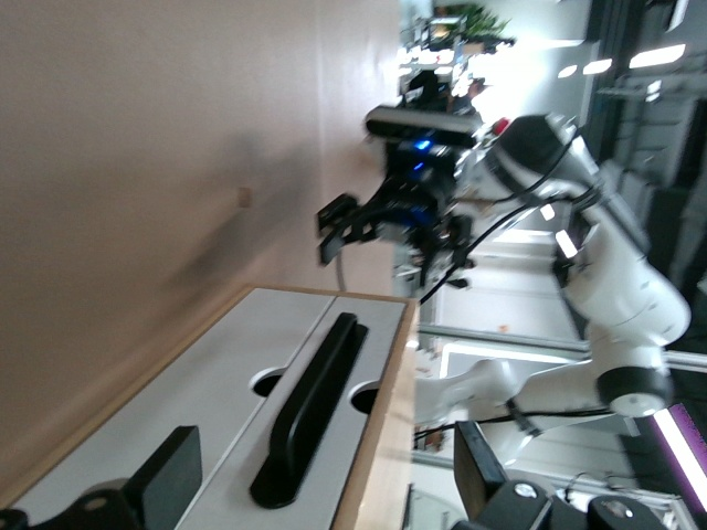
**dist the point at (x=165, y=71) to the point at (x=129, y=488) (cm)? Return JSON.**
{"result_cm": 34.2}

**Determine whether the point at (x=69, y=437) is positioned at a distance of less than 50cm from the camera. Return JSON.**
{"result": true}

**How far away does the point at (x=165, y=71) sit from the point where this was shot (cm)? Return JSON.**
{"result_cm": 35.3}

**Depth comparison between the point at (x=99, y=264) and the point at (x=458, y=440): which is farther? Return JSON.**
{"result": "point at (x=99, y=264)"}

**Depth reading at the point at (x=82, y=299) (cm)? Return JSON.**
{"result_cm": 29.5}

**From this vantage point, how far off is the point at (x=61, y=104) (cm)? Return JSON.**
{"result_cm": 26.7}

